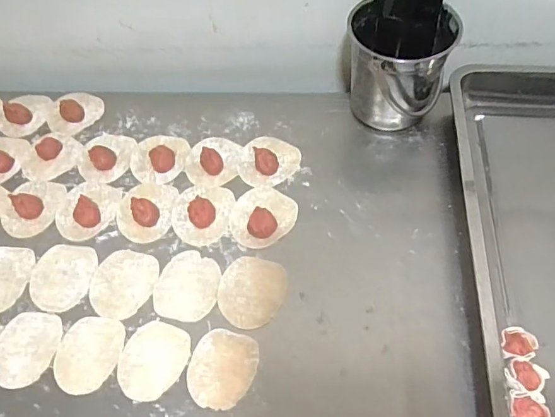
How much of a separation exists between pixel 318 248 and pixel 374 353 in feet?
0.44

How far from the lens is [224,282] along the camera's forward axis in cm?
53.4

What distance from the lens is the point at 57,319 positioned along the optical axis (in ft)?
1.71

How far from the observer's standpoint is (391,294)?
0.52 meters

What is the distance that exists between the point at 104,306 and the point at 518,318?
1.493 feet

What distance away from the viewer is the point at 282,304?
51.6cm

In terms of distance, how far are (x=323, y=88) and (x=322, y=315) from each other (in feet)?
1.25

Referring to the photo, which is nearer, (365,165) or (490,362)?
(490,362)

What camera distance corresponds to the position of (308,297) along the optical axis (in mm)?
520

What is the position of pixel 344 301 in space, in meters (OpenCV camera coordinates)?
(0.075, 0.103, 0.517)

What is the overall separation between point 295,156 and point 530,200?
30.0 centimetres

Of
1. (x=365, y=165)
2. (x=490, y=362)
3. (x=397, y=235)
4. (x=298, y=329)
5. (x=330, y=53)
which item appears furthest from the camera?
(x=330, y=53)

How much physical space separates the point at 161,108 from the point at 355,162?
299mm

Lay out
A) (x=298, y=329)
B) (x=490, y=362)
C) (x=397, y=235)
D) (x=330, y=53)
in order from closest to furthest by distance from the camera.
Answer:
1. (x=490, y=362)
2. (x=298, y=329)
3. (x=397, y=235)
4. (x=330, y=53)

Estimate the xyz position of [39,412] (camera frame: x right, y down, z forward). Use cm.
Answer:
(-24.2, 20.7, 47.0)

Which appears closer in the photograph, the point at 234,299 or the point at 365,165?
the point at 234,299

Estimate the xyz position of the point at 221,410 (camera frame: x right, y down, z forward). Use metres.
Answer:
(-0.056, 0.201, 0.462)

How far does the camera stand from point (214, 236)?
568 millimetres

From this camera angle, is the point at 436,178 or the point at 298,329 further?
the point at 436,178

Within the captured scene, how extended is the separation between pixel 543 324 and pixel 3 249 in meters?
0.63

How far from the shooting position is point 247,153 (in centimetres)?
63.5

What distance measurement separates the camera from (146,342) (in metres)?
0.50

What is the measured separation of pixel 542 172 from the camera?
0.59m
